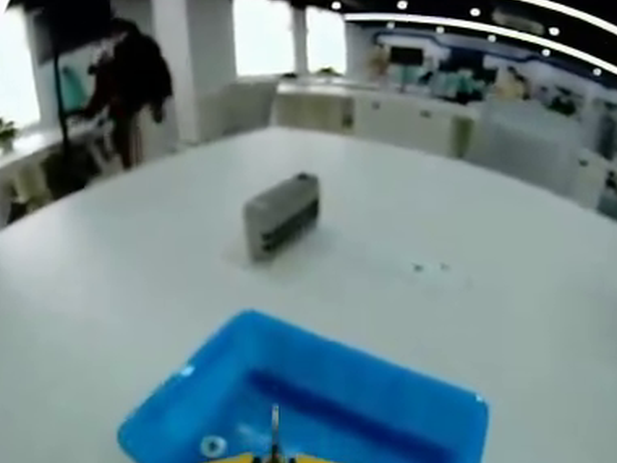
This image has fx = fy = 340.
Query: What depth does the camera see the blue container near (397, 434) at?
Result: 185 mm
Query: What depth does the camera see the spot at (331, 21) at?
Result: 5571 mm
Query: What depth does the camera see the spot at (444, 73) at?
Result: 4728 mm
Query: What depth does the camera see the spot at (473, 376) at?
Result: 233 mm
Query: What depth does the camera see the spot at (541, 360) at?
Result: 244 mm
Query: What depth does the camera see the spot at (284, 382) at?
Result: 219 mm
